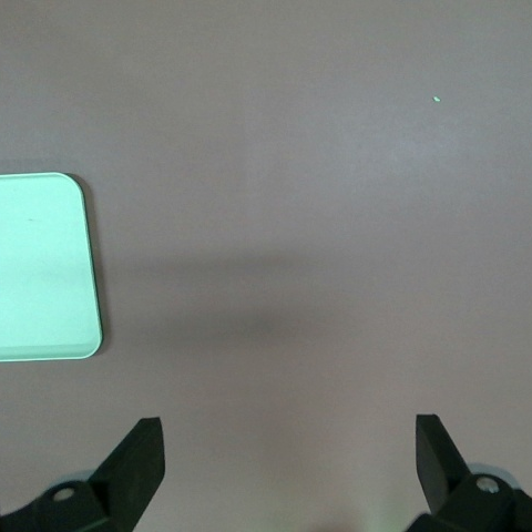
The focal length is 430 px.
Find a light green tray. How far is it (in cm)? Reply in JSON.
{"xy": [29, 290], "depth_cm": 61.1}
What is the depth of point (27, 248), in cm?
60.0
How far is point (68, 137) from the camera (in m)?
0.574
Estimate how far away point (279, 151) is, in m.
0.572
